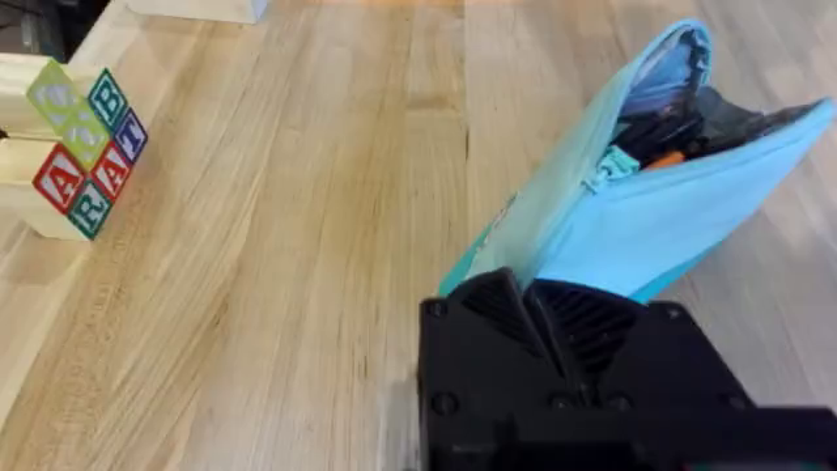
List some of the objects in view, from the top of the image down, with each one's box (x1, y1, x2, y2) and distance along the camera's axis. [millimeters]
- wooden alphabet block: [26, 60, 85, 135], 251 mm
- wooden alphabet block: [88, 69, 128, 135], 290 mm
- wooden alphabet block: [61, 102, 110, 171], 275 mm
- wooden alphabet block: [114, 109, 148, 165], 319 mm
- wooden alphabet block: [90, 141, 131, 201], 303 mm
- wooden alphabet block: [33, 144, 85, 213], 261 mm
- wooden alphabet block: [68, 179, 111, 239], 285 mm

